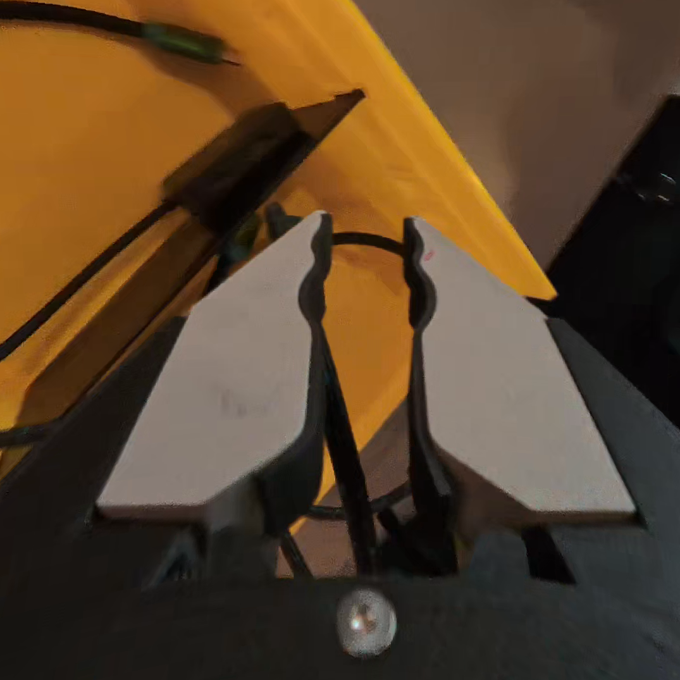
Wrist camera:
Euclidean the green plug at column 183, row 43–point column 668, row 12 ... 14 inches
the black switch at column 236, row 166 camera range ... 8 inches
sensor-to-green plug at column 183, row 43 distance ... 8 inches
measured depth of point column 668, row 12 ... 13 inches
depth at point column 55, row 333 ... 10 inches
